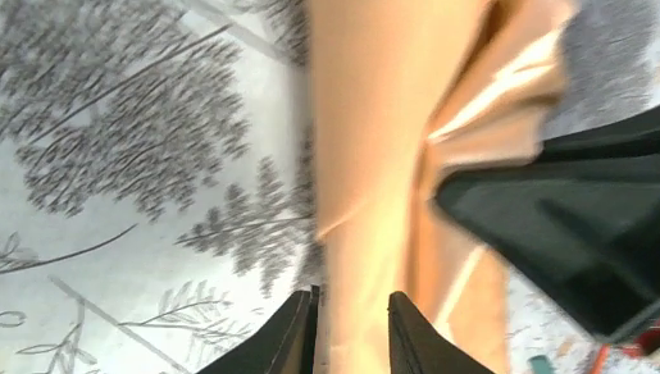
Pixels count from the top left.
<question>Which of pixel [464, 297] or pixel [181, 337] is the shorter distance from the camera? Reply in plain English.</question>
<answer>The nearer one is pixel [181, 337].</answer>
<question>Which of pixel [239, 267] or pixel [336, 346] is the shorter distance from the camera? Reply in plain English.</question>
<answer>The nearer one is pixel [239, 267].</answer>
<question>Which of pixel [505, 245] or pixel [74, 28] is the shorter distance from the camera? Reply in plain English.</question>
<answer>The nearer one is pixel [74, 28].</answer>
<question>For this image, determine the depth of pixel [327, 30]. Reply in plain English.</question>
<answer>Pixel [327, 30] sits about 14.8 centimetres away.</answer>
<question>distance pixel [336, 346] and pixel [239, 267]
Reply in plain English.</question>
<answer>I'd say 5.3 centimetres.</answer>
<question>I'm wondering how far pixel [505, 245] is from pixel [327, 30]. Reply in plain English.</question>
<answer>Straight line: 9.1 centimetres.</answer>
